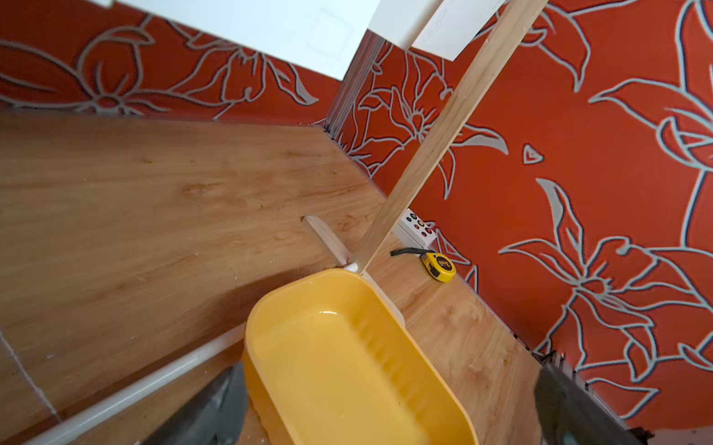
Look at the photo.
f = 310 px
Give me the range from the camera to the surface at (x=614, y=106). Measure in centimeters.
about 46.6 centimeters

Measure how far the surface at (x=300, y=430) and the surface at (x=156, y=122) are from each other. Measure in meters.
about 0.458 meters

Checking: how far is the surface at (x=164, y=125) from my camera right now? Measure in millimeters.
about 508 millimeters

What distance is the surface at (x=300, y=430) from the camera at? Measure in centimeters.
about 30.4 centimeters

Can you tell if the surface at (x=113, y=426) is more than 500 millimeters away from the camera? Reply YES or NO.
NO

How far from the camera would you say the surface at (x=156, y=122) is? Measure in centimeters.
about 50.6 centimeters

